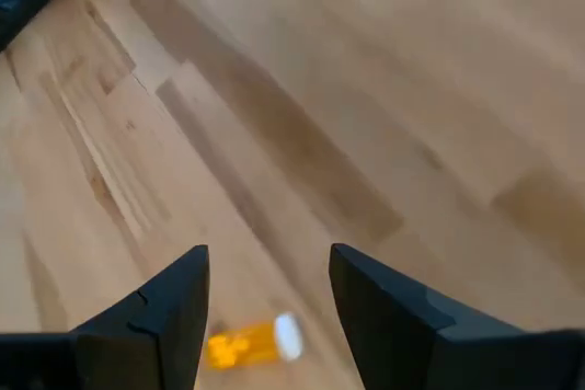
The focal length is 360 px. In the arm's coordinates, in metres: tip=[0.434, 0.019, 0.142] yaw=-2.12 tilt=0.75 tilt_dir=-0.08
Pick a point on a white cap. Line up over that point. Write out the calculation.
White cap: at (286, 330)
Where the gripper would land: (343, 283)
Error right in the picture ≈ -0.035 m
Error up in the picture ≈ -0.029 m
Picture right, in the arm's axes = (cos(yaw), sin(yaw)) = (cos(-2.12), sin(-2.12)) = (-0.522, -0.853)
Picture up, in the arm's axes = (-sin(yaw), cos(yaw)) = (0.853, -0.522)
Move = error right × picture right + error up × picture up = -0.035 × (-0.522, -0.853) + (-0.029) × (0.853, -0.522) = (-0.006, 0.045) m
Target = tip + move = (0.434, 0.019) + (-0.006, 0.045) = (0.428, 0.064) m
Distance to move = √((-0.006)² + 0.045²) = 0.045 m
Lined up to begin with (within 0.02 m)? 0.045 ≥ 0.02, so no
